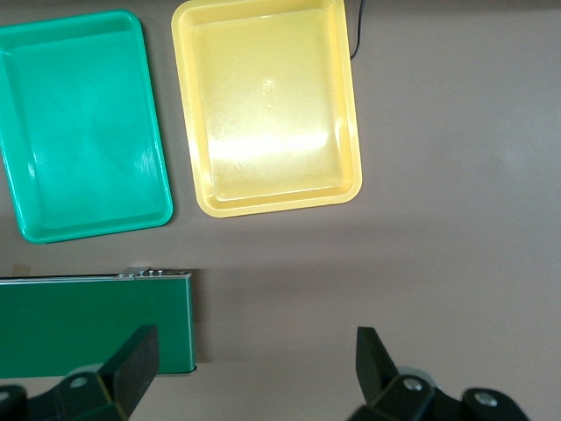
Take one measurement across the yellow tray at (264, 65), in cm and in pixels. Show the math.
Real size ≈ 26.2 cm
Opposite edges: (184, 111), (352, 93)
Size in pixels = √((352 − 184)² + (111 − 93)²) = 169 px
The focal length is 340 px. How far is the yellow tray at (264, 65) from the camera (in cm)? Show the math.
Distance from the camera = focal length × real size ÷ size in pixels = 340 × 26.2 ÷ 169 = 52.7 cm
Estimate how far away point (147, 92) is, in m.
0.526
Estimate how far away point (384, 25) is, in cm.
53.7
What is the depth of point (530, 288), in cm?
58.2
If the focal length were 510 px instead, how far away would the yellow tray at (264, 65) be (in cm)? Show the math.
Distance from the camera = focal length × real size ÷ size in pixels = 510 × 26.2 ÷ 169 = 79.1 cm
